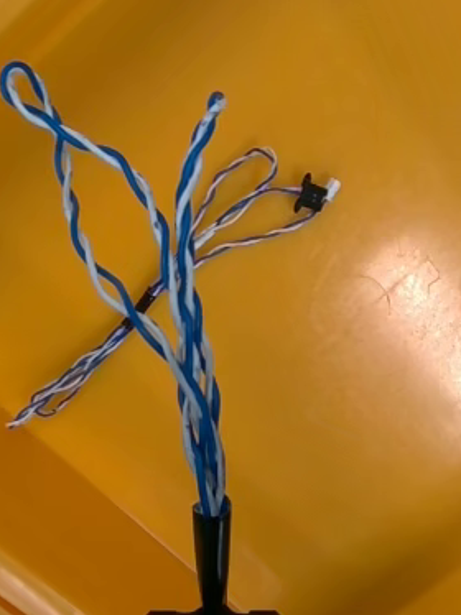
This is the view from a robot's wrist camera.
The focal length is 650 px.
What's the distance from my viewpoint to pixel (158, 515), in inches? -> about 11.4 in
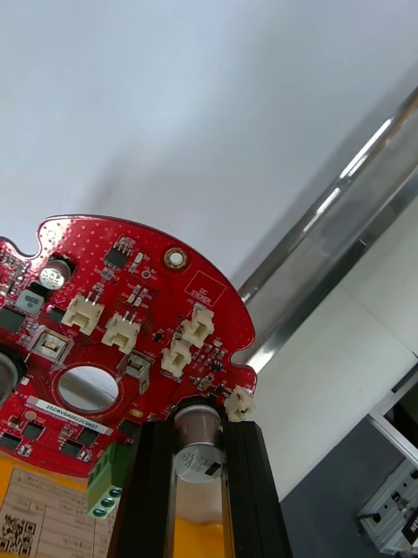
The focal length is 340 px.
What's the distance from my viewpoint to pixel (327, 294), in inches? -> about 6.7 in
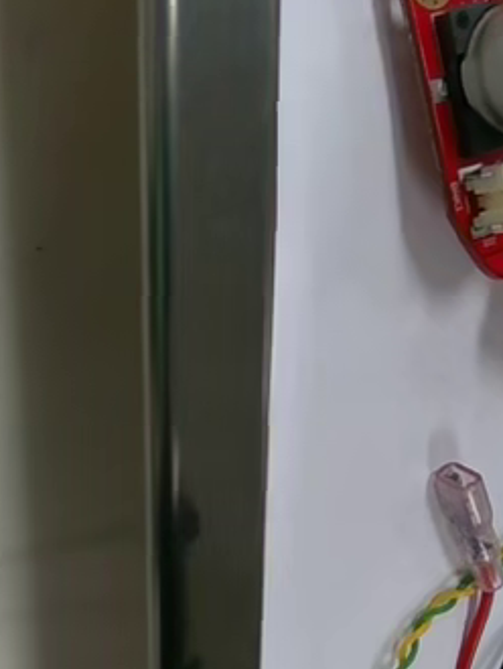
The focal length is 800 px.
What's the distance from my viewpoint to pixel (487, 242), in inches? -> about 5.7 in
